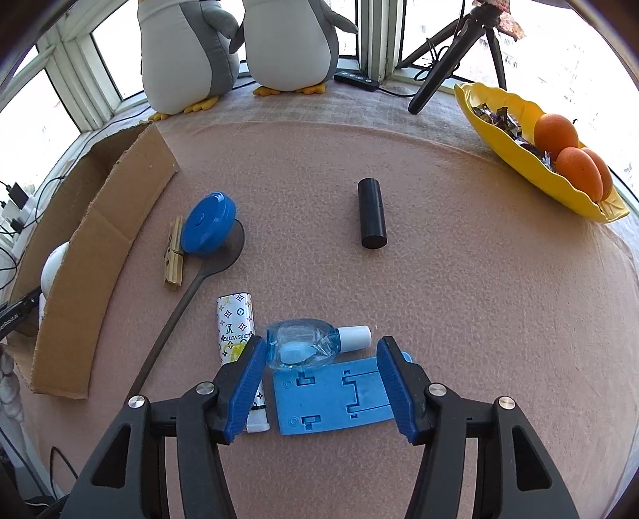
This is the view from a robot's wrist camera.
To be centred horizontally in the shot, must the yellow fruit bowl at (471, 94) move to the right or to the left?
Left
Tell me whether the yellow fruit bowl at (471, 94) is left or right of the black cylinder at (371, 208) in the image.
Right
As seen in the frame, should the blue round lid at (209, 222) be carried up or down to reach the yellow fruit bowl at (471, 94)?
Up
